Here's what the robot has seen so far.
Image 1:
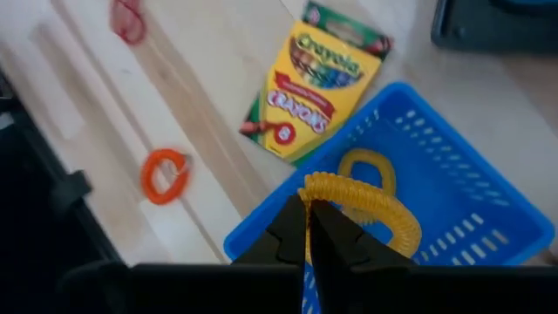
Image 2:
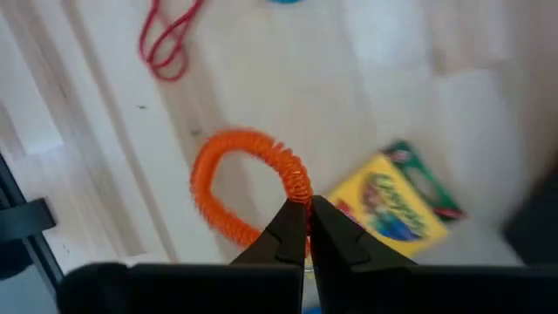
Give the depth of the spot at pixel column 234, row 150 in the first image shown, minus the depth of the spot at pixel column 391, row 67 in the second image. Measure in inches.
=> 2.5 inches.
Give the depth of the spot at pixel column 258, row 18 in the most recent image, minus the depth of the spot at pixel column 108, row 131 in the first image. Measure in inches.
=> -3.8 inches.
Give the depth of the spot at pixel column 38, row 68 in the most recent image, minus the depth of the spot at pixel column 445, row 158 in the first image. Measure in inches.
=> 1.1 inches.
